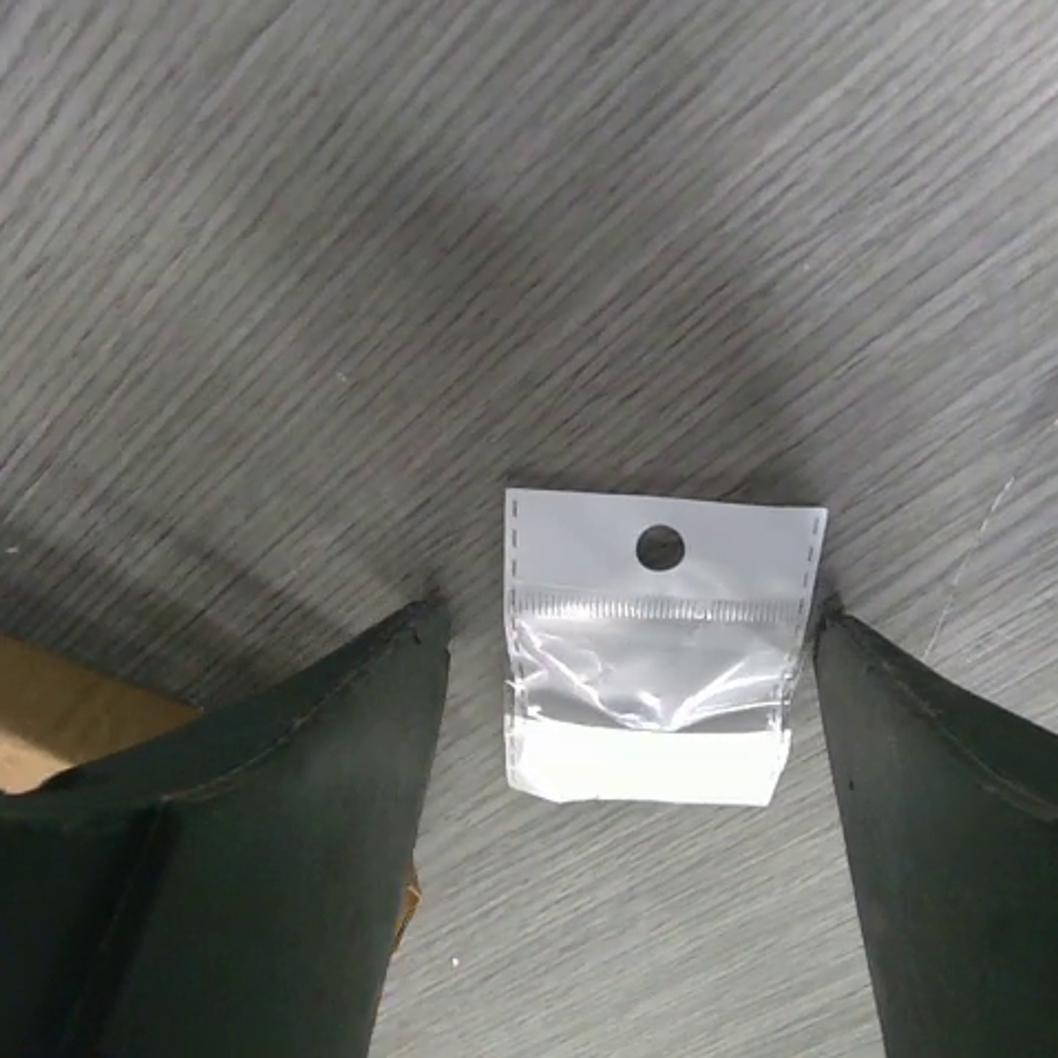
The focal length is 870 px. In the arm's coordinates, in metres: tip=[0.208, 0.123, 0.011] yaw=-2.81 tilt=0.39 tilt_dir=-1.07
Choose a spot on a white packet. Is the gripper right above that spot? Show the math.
White packet: at (654, 608)
Spot straight below the gripper: (631, 626)
Gap right in the picture ≈ 0.004 m
Gap up in the picture ≈ 0.004 m
Picture right, in the arm's axes = (cos(yaw), sin(yaw)) = (cos(-2.81), sin(-2.81)) = (-0.946, -0.326)
Picture up, in the arm's axes = (-sin(yaw), cos(yaw)) = (0.326, -0.946)
Move = gap right × picture right + gap up × picture up = 0.004 × (-0.946, -0.326) + 0.004 × (0.326, -0.946) = (-0.002, -0.005) m
Goal = tip + move = (0.208, 0.123) + (-0.002, -0.005) = (0.206, 0.118) m
Length of the move = √((-0.002)² + (-0.005)²) = 0.005 m
Lined up (within 0.02 m)? 0.005 < 0.02, so yes
